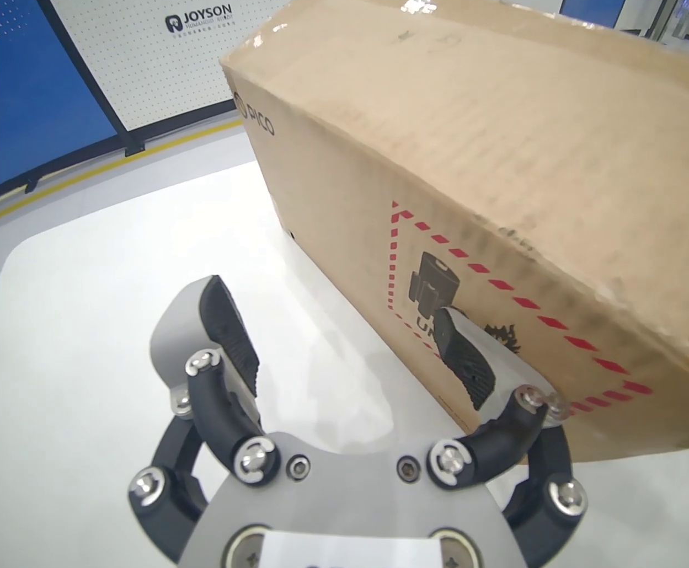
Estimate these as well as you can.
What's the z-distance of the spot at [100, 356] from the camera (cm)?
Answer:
24.4 centimetres
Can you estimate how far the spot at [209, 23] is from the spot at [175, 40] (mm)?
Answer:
239 millimetres
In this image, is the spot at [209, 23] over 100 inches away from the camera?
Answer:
No
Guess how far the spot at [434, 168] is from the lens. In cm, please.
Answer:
8.7 centimetres
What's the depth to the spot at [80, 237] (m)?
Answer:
0.343 metres
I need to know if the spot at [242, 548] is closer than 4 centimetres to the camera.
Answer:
No
